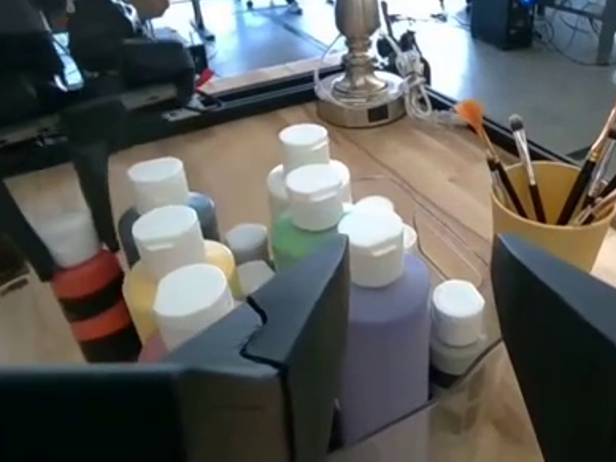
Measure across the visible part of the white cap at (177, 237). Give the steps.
Actual span ~ 2.5 cm
Opposite edges: (139, 250), (199, 230)
Apparent span = sqrt((199 - 139)**2 + (250 - 230)**2) = 63 px
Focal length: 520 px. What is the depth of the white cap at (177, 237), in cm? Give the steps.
Distance = focal length * actual span / apparent span = 520 * 2.5 / 63 = 20.6 cm
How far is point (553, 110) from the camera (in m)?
2.627
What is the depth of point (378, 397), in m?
0.229
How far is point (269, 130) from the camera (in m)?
0.680
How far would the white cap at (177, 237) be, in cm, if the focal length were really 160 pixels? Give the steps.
Distance = focal length * actual span / apparent span = 160 * 2.5 / 63 = 6.3 cm
